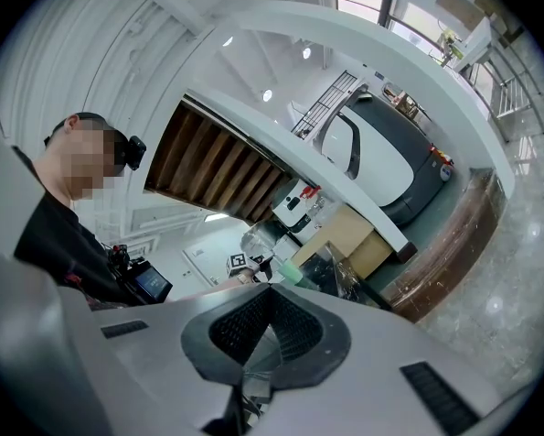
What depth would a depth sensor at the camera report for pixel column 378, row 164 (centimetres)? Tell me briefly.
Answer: In this image, the depth of pixel column 378, row 164 is roughly 82 cm.
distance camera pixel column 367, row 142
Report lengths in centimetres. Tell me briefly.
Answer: Pixel column 367, row 142 has a depth from the camera of 81 cm.
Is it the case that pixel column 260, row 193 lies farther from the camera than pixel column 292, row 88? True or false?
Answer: False
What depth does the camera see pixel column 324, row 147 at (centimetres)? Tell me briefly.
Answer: The range from the camera to pixel column 324, row 147 is 102 cm.
